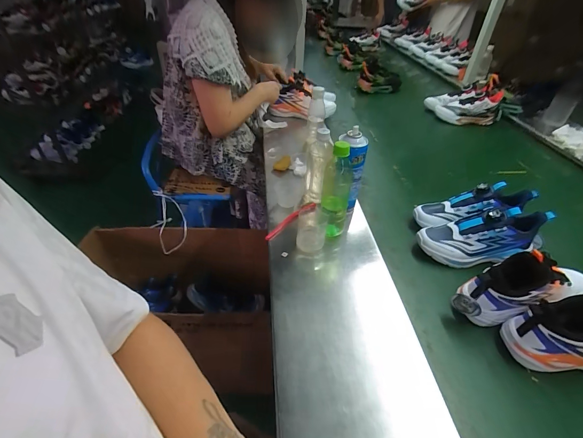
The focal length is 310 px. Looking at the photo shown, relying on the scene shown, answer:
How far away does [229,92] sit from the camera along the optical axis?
38.60 inches

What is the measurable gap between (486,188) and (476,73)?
1202 millimetres

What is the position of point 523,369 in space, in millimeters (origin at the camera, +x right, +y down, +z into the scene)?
(377, 245, 503)

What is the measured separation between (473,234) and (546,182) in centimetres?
69.2

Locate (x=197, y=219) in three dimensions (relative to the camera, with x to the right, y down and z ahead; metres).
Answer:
(-0.346, 0.001, 1.143)

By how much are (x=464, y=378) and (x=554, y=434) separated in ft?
0.395

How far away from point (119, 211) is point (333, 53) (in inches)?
72.19

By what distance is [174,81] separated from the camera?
985mm

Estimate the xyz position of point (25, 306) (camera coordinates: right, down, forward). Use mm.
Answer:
(-176, 58, 205)

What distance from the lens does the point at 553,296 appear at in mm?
535

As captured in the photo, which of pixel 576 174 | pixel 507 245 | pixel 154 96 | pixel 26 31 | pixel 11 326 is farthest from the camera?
pixel 26 31

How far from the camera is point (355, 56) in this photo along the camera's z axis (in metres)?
1.766

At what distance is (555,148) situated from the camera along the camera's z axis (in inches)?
42.78

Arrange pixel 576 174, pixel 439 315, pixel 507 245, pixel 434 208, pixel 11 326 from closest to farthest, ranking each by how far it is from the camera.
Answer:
pixel 11 326, pixel 439 315, pixel 507 245, pixel 434 208, pixel 576 174

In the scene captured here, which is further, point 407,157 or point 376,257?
point 407,157

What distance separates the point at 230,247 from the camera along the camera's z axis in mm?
1101

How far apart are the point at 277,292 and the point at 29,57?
221.2 centimetres

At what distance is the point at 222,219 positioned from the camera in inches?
61.88

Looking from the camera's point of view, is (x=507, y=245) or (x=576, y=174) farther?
(x=576, y=174)

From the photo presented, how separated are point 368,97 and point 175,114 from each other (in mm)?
915

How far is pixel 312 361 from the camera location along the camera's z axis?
0.469 m

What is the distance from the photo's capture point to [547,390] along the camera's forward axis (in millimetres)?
477

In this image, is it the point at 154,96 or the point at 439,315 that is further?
the point at 154,96
